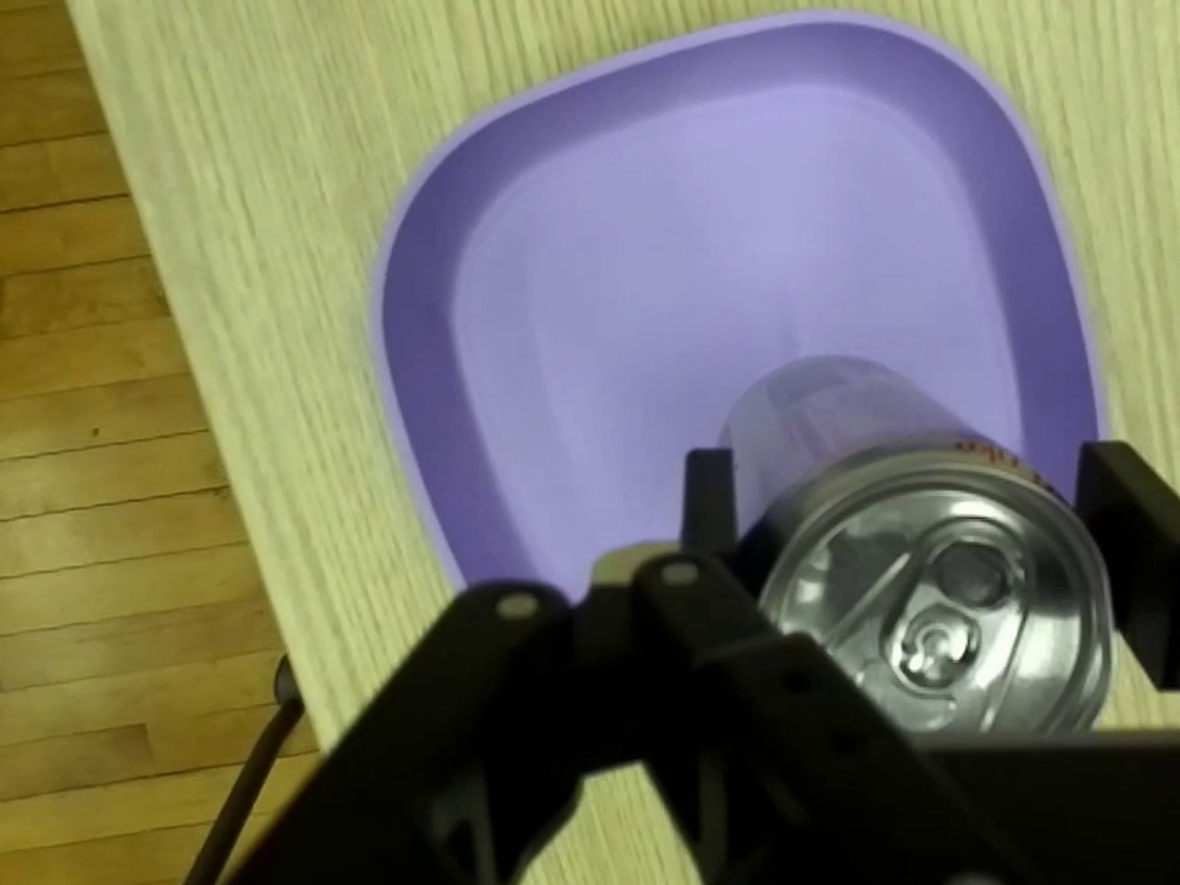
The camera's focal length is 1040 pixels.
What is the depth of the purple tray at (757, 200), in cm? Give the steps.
Actual size ≈ 18.4 cm
Edges: (381, 370), (1060, 220)
Size in the image = √((1060 - 381)² + (370 - 220)²) = 695 px
Depth = focal length × actual size / size in the image = 1040 × 18.4 / 695 = 27.5 cm
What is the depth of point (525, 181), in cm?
29.5
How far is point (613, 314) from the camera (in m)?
0.303
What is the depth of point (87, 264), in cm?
103.1
